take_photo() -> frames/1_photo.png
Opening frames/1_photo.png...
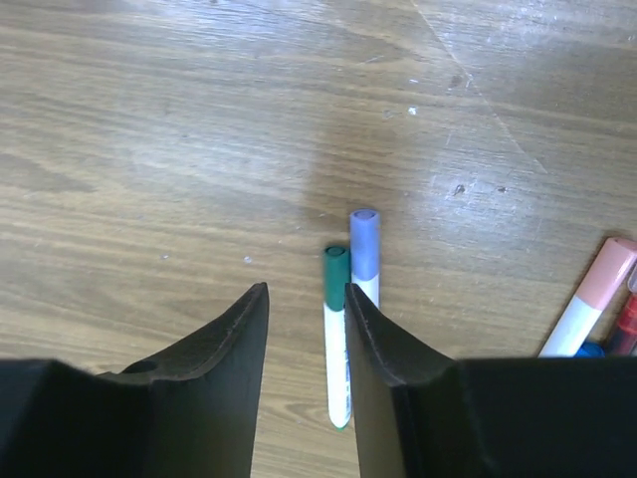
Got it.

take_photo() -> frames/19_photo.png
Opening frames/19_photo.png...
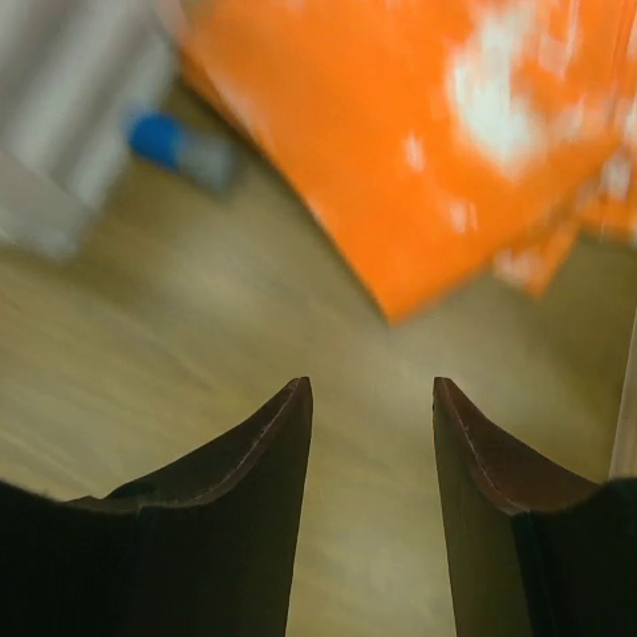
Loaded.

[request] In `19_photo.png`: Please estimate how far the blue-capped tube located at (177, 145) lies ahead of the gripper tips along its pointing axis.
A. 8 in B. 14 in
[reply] A
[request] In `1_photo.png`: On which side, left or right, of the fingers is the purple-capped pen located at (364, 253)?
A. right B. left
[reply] A
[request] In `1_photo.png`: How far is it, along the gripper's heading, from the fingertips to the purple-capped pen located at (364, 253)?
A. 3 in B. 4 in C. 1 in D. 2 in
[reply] C
